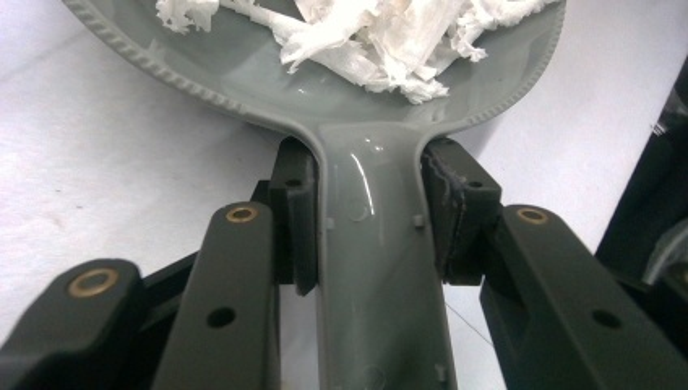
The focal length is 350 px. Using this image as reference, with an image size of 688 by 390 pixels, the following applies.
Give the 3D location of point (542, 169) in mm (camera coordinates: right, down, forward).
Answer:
(86, -10, 149)

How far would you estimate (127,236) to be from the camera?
0.100 metres

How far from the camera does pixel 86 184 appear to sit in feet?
0.331

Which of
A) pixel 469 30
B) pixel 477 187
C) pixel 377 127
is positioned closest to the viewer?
pixel 477 187

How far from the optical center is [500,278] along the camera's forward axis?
0.243 feet

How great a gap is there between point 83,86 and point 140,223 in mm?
47

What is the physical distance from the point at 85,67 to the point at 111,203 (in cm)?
4.5

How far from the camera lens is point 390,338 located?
7.4cm

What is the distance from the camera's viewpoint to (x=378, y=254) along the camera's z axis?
0.082 m

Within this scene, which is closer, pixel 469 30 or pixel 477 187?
pixel 477 187

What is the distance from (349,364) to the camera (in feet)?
0.237

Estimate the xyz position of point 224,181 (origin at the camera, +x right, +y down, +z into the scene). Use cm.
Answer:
(-3.8, -0.4, 11.2)

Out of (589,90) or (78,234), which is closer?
(78,234)

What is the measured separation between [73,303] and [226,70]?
7.5 centimetres

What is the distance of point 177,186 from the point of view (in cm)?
10.8

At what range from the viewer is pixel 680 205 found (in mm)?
259

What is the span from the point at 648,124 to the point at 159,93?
0.222 m
